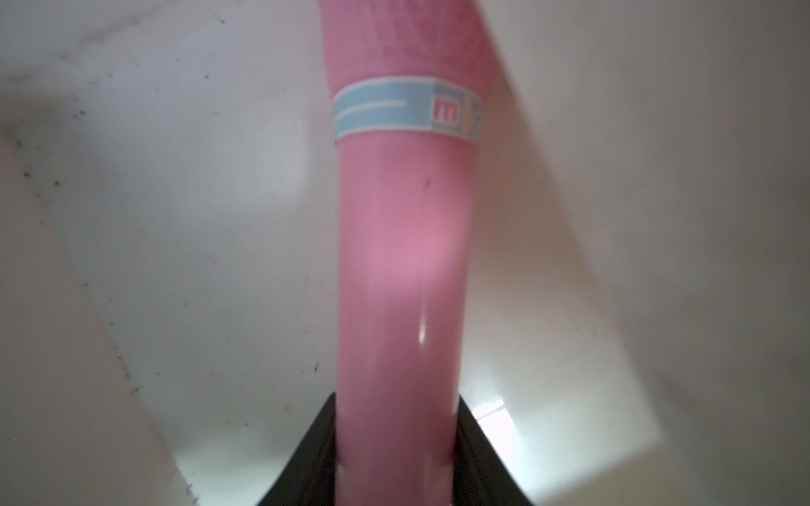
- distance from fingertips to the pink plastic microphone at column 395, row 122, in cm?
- 8.3 centimeters
